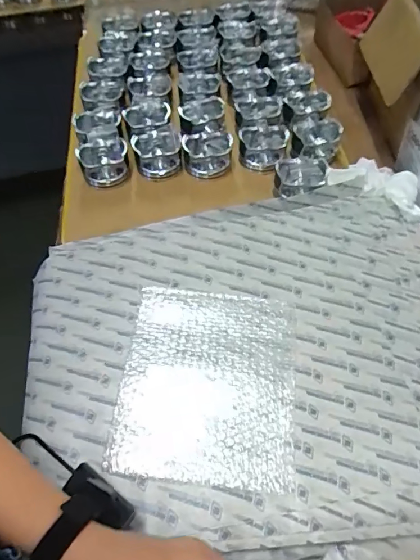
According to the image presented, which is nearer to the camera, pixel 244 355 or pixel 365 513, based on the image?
pixel 365 513

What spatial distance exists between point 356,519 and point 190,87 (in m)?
0.77

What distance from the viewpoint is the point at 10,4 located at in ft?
4.29

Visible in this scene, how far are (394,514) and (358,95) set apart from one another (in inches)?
30.95

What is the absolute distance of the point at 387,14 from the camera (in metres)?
0.71

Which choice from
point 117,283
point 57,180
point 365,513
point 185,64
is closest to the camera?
point 365,513

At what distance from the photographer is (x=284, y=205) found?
65.6 centimetres

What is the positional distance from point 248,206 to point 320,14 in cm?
58.1

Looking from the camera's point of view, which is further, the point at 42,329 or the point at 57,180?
the point at 57,180

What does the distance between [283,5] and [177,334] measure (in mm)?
849

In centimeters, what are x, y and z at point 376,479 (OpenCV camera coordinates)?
(18.0, 21.7, 42.5)

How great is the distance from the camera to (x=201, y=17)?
98.3 cm

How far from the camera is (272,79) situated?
81.1 cm

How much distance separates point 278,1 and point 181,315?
83.4 cm

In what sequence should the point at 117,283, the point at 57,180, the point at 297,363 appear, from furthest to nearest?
the point at 57,180 > the point at 117,283 > the point at 297,363

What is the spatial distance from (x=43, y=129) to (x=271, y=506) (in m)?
1.56

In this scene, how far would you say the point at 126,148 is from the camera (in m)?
0.69

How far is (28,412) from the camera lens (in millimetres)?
488

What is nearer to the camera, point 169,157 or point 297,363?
point 297,363

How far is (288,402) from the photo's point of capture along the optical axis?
47.4 cm

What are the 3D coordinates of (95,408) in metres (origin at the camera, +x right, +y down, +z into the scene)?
(-0.138, 0.156, 0.477)

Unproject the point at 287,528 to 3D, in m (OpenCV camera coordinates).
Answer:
(0.080, 0.256, 0.399)

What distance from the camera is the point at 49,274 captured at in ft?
1.99
